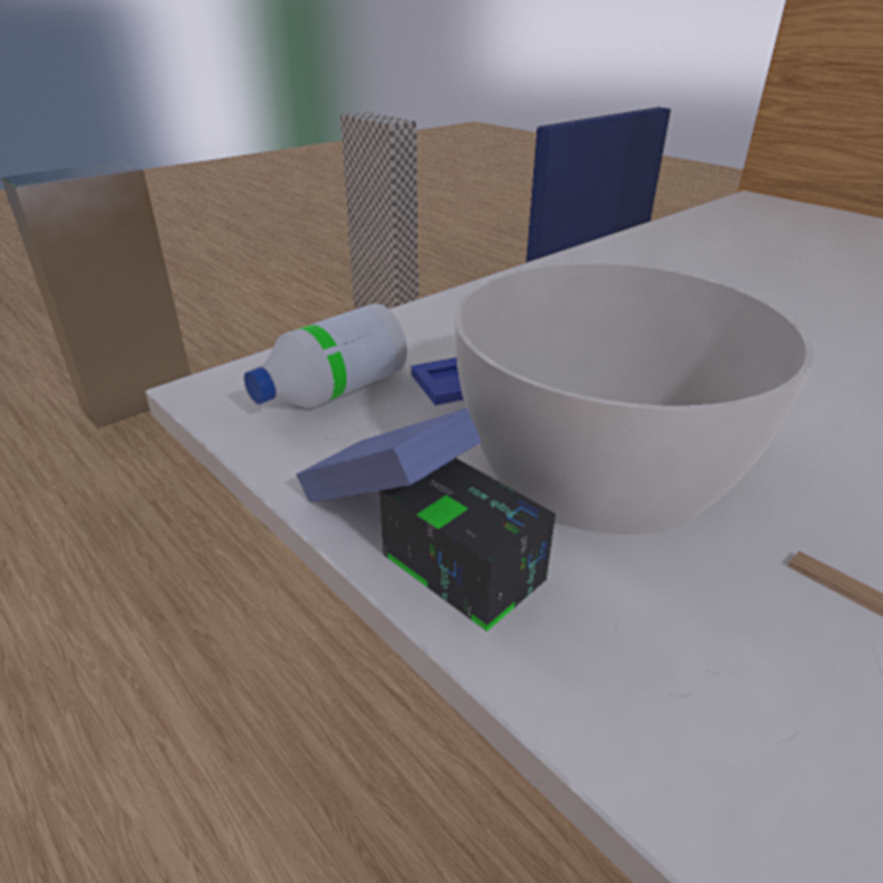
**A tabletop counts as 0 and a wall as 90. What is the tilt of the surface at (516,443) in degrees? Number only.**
78

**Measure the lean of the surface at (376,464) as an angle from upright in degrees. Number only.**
0

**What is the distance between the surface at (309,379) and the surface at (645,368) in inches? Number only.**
11.7

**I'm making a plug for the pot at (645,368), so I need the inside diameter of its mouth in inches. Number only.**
9.3

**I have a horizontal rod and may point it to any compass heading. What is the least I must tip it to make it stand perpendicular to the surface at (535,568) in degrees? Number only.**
0

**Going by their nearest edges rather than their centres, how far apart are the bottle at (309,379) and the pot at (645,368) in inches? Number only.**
3.7

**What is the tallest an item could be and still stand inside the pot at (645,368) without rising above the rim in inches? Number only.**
4.6

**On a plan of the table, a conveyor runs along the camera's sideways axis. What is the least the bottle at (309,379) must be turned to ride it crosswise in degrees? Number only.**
46

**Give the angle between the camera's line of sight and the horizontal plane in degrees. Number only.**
34

